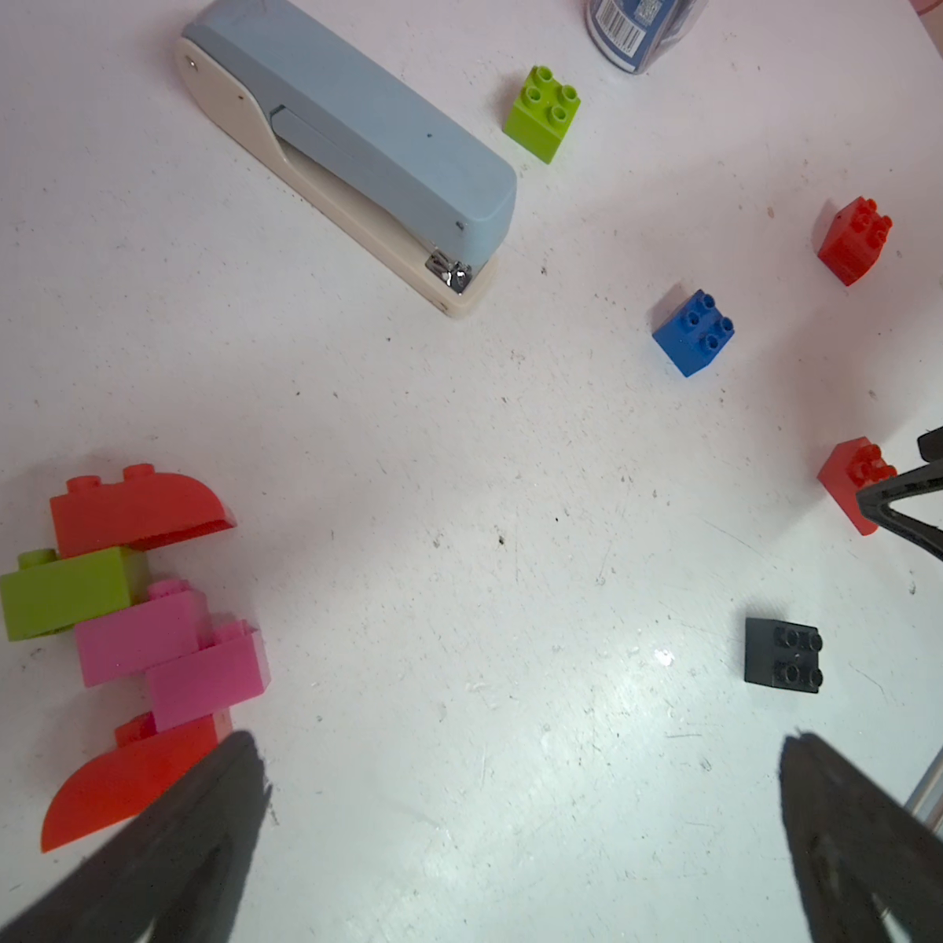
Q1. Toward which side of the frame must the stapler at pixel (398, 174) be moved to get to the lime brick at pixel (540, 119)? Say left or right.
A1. right

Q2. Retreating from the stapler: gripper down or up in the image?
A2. down

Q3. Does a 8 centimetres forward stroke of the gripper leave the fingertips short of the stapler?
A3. Yes.

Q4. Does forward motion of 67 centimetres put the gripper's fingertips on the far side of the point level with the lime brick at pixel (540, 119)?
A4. Yes.

